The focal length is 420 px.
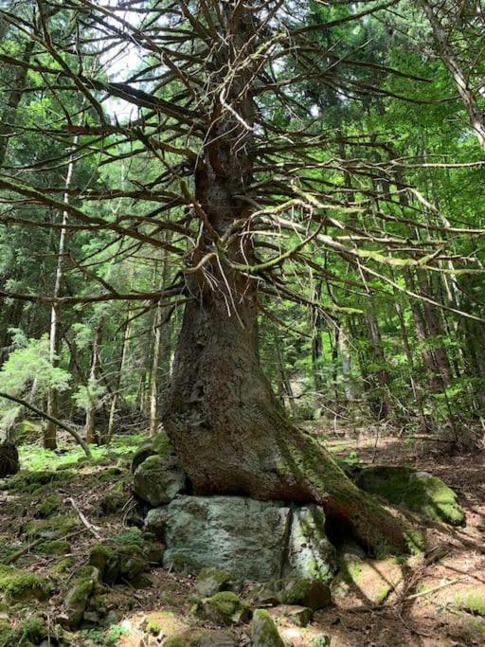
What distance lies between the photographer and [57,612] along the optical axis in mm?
3238

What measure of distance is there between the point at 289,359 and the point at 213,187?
20.5m

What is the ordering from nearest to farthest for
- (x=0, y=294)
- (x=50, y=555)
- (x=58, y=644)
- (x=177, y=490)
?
(x=58, y=644)
(x=0, y=294)
(x=50, y=555)
(x=177, y=490)

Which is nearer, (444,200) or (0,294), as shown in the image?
(0,294)

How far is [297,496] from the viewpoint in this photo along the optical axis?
4.61 meters

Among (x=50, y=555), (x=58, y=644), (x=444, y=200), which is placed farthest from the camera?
(x=444, y=200)

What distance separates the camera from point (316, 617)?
3.76 metres

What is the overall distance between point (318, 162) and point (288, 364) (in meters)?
18.3

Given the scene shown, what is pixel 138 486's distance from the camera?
17.1ft

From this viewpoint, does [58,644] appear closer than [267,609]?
Yes

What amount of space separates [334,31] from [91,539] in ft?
46.0

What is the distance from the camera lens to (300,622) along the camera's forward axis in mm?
3527

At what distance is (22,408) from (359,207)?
37.0ft

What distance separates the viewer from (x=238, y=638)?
10.8 ft

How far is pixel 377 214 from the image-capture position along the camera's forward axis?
340 centimetres

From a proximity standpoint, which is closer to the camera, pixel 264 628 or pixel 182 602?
pixel 264 628

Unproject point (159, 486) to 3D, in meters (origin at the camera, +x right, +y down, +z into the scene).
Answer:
(-0.98, 1.93, 5.01)

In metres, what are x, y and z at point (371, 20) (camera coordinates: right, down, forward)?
(4.22, -9.89, 13.77)

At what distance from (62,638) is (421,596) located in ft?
10.2

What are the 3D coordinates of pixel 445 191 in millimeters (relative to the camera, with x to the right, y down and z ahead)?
(4225, -2738, 8781)

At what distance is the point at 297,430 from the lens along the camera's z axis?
16.6 ft

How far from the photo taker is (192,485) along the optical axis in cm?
490

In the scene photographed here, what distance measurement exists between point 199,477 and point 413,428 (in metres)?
7.16
